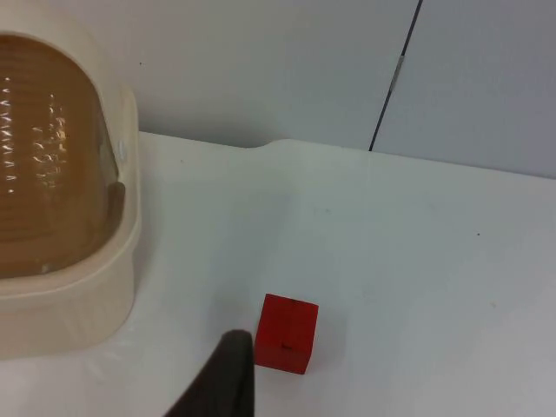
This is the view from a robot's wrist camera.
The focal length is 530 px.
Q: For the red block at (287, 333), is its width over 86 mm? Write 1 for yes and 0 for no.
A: 0
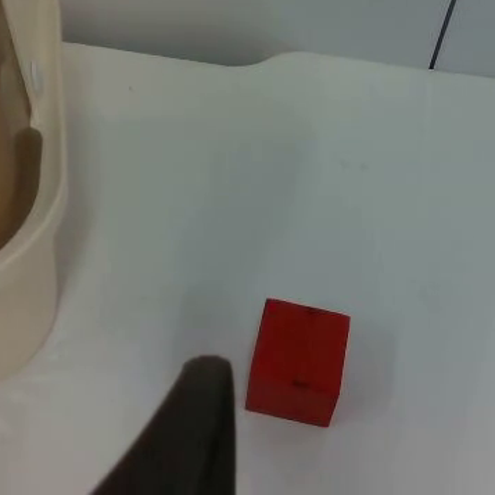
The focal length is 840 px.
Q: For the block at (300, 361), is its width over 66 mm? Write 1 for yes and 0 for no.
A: 0
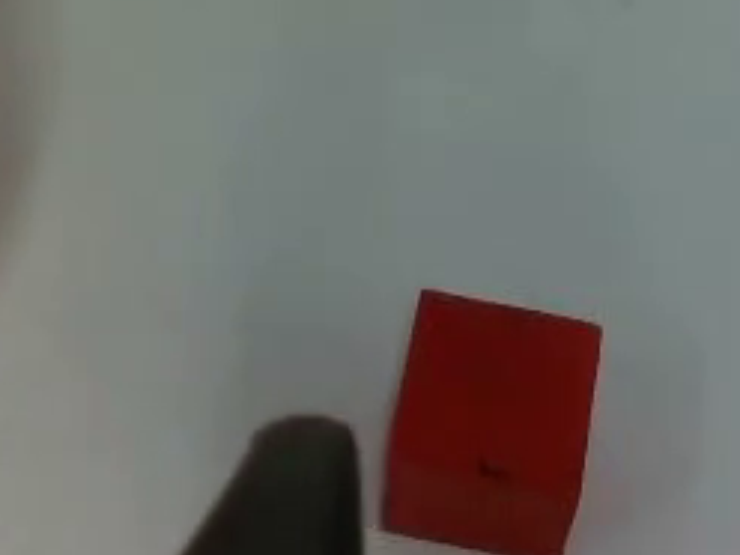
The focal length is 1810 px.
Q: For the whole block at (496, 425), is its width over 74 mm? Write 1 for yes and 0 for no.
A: 0
